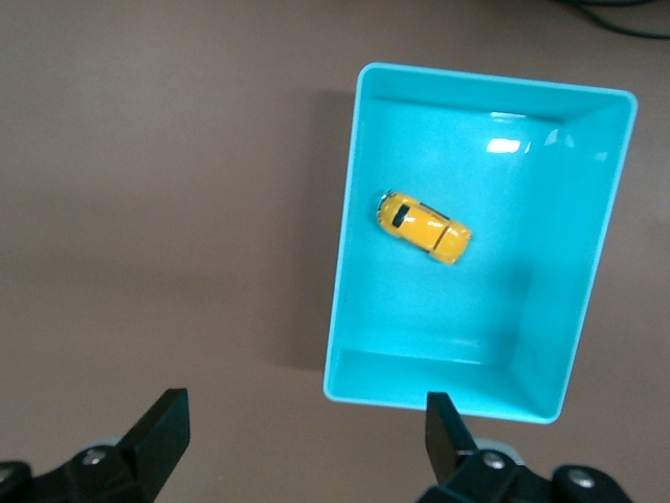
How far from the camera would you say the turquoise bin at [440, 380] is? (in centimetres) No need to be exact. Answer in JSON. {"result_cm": 46}
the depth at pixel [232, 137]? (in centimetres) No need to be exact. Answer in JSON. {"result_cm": 46}
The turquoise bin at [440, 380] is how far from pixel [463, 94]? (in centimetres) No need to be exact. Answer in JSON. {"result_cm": 31}
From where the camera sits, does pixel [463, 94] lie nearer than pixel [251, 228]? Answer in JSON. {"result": true}
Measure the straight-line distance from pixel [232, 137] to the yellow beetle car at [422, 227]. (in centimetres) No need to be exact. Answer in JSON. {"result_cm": 24}
